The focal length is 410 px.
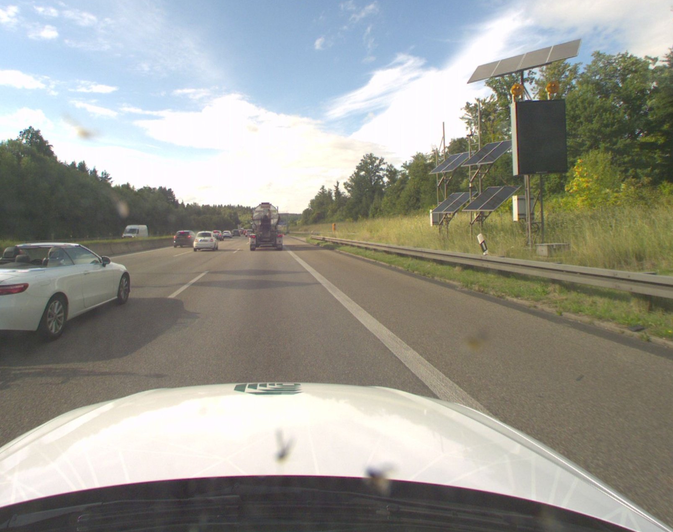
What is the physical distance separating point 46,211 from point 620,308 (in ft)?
213

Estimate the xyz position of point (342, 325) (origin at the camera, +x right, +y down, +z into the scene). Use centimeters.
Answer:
(3, 90, 656)

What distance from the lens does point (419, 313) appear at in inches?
303

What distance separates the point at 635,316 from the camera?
699 centimetres

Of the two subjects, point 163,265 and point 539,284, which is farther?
point 163,265

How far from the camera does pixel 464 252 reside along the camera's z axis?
13241 millimetres

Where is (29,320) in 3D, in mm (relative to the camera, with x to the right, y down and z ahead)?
(-3936, 716, 4668)

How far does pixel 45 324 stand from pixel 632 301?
8.96 metres

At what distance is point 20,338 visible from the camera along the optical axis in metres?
4.55

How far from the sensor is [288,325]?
21.0ft

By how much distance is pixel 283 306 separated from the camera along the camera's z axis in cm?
802

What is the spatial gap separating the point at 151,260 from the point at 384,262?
11.7 meters

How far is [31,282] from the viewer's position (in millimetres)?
4749

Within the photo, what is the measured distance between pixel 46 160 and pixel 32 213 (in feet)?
37.6

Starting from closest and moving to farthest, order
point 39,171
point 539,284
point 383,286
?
1. point 539,284
2. point 383,286
3. point 39,171

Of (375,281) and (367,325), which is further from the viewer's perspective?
(375,281)

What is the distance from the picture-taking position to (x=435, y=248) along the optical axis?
15288 millimetres

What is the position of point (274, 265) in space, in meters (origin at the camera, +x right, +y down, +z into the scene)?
(-2.76, -0.04, 17.27)

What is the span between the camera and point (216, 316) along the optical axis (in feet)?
23.4

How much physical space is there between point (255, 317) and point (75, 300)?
296 centimetres

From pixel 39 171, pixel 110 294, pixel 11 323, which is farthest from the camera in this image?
pixel 39 171

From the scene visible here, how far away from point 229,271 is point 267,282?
3.73 metres
